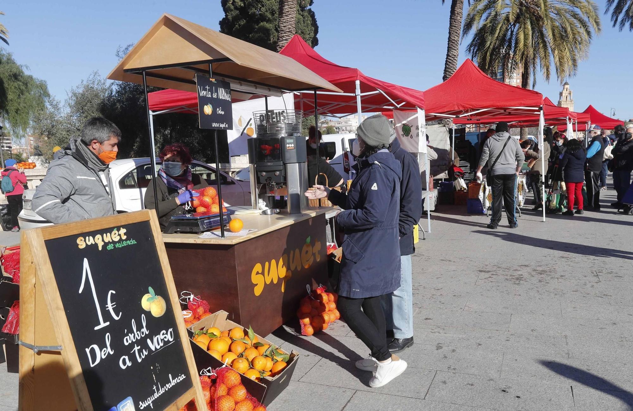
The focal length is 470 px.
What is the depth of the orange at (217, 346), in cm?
313.1
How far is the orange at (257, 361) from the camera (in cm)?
308.0
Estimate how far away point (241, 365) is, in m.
3.020
